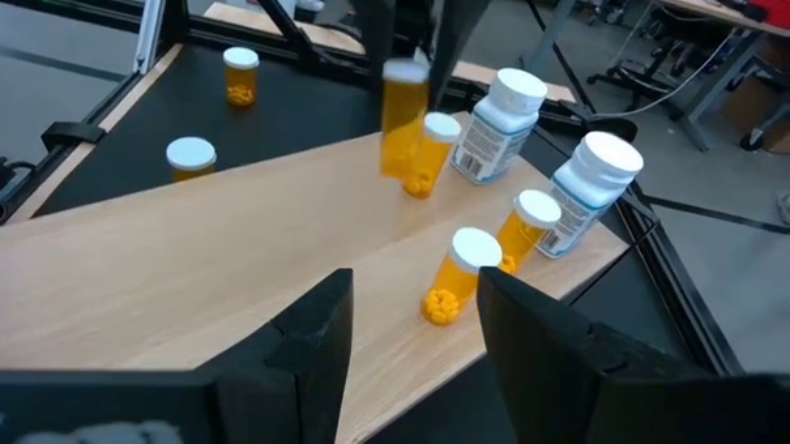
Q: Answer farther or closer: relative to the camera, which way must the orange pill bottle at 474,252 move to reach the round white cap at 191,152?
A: farther
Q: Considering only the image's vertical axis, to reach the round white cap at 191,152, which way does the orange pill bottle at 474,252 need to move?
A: up
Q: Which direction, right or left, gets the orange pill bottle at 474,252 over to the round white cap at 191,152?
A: left
